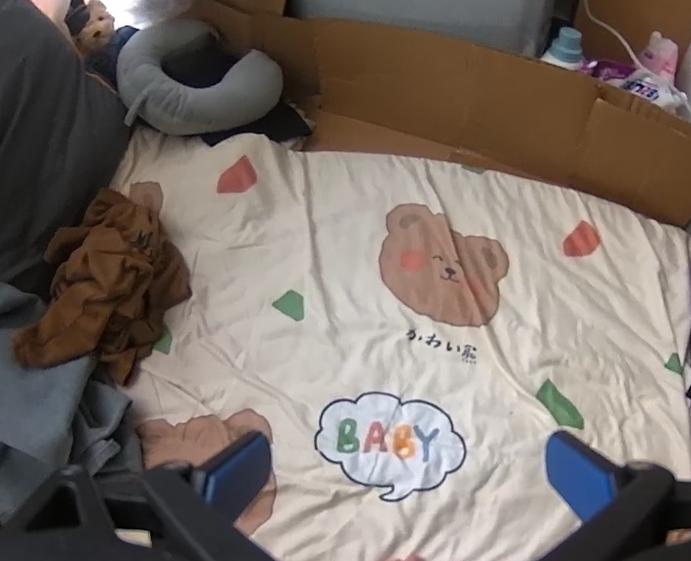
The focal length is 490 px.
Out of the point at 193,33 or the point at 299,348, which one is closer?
the point at 299,348

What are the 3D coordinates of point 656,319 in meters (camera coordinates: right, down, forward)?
(0.463, 0.052, 0.631)

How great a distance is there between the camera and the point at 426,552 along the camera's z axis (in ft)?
1.701

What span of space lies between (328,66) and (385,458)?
0.681m

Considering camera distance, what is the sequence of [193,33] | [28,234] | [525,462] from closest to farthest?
[525,462] < [28,234] < [193,33]

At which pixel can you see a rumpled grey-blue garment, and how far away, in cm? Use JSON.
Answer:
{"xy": [3, 373], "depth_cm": 51.7}

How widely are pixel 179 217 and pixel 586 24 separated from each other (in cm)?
82.2

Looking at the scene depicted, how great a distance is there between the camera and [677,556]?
0.166 feet

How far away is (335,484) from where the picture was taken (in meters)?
0.553

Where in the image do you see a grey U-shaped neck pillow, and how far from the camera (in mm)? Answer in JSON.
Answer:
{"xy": [185, 81], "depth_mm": 773}

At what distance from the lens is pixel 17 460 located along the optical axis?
1.692 ft

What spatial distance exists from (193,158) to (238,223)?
0.154 metres

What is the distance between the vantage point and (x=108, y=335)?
0.616 metres

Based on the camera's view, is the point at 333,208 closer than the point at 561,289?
No

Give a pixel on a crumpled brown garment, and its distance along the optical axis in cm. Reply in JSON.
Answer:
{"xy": [107, 289], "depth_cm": 57.6}

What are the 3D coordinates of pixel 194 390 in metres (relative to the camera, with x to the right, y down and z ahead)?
(-0.205, 0.142, 0.625)

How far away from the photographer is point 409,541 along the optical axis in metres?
0.524

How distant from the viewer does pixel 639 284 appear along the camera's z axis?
2.176ft

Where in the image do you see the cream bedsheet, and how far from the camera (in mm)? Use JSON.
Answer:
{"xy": [412, 256], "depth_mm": 720}

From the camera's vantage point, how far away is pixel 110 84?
2.461ft

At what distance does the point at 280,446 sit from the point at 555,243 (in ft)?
1.656
